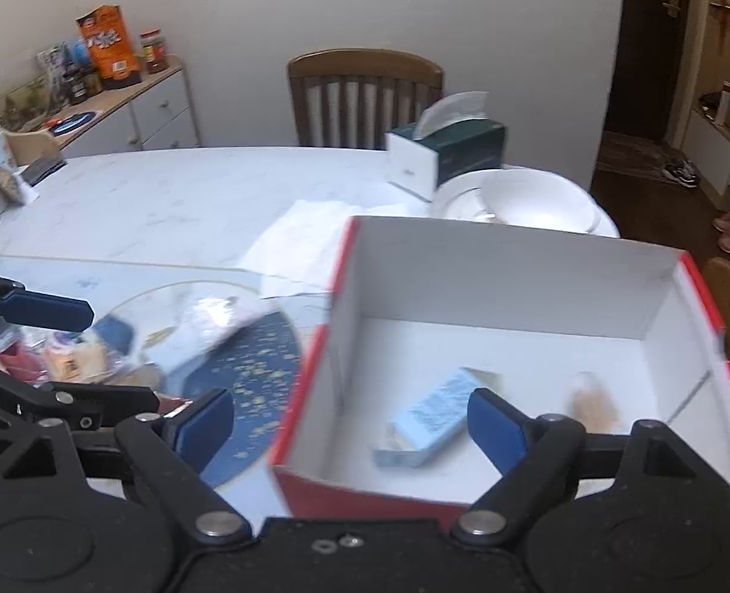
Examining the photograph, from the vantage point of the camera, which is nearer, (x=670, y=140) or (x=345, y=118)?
(x=345, y=118)

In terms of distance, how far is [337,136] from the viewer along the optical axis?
129.4 centimetres

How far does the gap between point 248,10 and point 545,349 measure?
1.20 m

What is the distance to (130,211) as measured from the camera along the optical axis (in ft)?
1.86

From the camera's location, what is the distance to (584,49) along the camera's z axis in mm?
987

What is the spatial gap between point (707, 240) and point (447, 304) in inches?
84.98

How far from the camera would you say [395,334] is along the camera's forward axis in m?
0.39

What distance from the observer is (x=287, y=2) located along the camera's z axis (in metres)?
1.03

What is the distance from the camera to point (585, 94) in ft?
3.53

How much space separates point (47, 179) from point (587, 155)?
4.658 feet

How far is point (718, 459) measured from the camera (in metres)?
0.21

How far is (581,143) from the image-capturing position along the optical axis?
1.18 meters

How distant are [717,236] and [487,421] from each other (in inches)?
96.45

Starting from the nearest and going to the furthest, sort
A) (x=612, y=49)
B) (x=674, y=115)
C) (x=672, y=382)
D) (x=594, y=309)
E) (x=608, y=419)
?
(x=608, y=419)
(x=672, y=382)
(x=594, y=309)
(x=612, y=49)
(x=674, y=115)

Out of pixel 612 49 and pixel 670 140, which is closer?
pixel 612 49

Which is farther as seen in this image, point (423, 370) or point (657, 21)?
point (657, 21)

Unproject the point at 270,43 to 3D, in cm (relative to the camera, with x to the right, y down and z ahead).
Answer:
(-27.0, -73.1, 112.0)

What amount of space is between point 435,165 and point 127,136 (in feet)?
2.92

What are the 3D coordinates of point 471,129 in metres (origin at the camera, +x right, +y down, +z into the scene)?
(0.137, -0.212, 0.531)

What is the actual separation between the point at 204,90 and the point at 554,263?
1288mm

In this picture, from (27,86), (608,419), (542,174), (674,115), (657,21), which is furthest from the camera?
(674,115)

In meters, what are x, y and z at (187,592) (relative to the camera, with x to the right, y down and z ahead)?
(-0.021, 0.036, 0.042)

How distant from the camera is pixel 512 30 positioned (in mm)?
997
